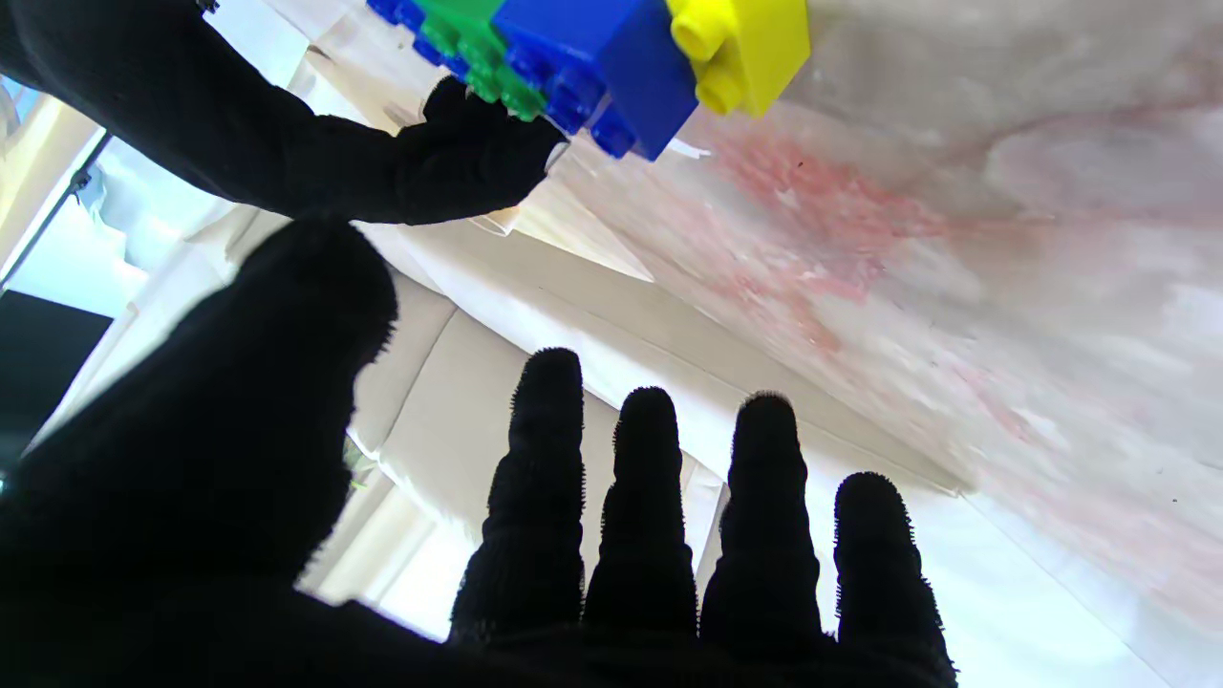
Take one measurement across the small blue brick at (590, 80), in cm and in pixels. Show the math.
True size ≈ 3.6 cm
Endpoints: (524, 80), (695, 80)
Size in the image = 695 - 524 = 171 px
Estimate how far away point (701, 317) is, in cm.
55.3
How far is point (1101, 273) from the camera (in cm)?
12.2
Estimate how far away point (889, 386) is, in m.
0.334
